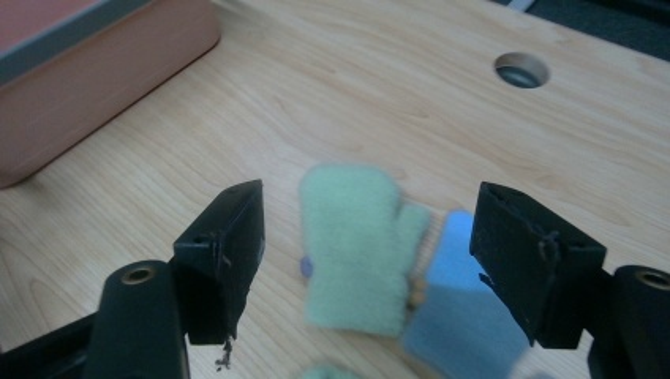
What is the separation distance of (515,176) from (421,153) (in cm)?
7.3

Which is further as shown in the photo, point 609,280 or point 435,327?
point 435,327

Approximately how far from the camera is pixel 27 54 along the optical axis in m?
0.226

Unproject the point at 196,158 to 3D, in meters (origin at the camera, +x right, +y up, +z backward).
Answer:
(-0.113, 0.025, -0.281)

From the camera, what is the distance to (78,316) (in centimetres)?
22.0

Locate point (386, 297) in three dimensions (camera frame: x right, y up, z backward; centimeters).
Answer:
(3.1, -6.4, -20.2)

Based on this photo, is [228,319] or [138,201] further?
[138,201]

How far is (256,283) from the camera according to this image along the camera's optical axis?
227 millimetres

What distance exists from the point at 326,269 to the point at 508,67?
0.262m

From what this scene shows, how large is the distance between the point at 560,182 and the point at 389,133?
0.134m

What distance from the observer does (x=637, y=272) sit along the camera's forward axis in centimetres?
6.4

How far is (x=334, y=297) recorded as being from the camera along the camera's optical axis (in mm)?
204

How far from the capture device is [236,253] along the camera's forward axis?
0.256 ft

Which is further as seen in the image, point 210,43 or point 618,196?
point 210,43

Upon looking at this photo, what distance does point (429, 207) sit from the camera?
0.822 ft

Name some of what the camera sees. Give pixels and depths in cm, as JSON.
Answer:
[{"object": "blue glove", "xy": [462, 311], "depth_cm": 20.0}]

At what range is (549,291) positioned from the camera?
0.069 meters

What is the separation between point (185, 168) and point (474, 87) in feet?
0.856
